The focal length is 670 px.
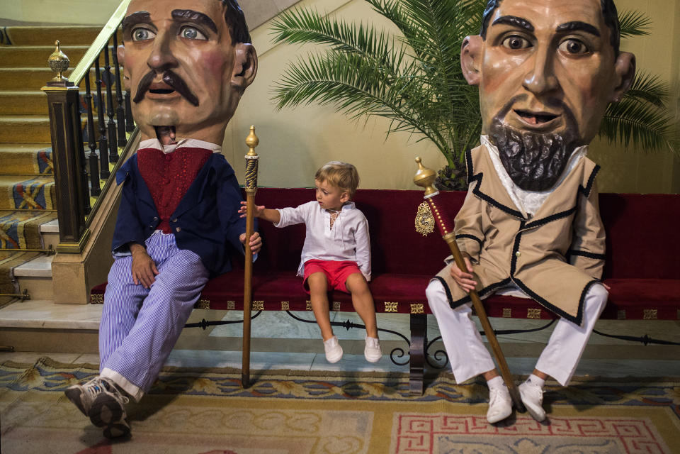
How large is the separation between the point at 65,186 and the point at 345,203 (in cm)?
180

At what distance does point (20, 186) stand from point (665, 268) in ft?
14.7

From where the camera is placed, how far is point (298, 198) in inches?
161

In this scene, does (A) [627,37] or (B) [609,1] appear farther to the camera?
(A) [627,37]

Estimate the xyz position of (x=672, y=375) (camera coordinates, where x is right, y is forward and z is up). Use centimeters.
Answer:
(184, 369, -82)

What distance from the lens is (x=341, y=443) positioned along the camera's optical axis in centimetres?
291

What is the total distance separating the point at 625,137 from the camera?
5578mm

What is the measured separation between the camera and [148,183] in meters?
3.66

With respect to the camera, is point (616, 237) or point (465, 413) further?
point (616, 237)

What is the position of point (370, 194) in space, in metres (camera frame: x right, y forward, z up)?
(0.19, 4.06, 0.20)

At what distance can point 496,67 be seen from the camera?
342 centimetres

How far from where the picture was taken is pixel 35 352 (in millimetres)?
3992

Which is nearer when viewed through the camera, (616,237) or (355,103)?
(616,237)

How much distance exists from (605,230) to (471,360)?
1354 millimetres

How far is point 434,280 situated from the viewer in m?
3.15

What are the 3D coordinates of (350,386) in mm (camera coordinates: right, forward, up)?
(57, 3480, -831)

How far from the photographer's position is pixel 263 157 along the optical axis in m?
6.69

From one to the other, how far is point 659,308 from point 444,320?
3.58 feet

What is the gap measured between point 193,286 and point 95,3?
5.74 metres

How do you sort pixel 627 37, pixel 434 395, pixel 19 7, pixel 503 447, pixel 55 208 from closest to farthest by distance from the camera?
pixel 503 447 → pixel 434 395 → pixel 55 208 → pixel 627 37 → pixel 19 7

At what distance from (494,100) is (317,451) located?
1.96 metres

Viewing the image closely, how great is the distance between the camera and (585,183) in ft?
10.8

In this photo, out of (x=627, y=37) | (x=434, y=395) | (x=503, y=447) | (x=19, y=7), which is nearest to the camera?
(x=503, y=447)
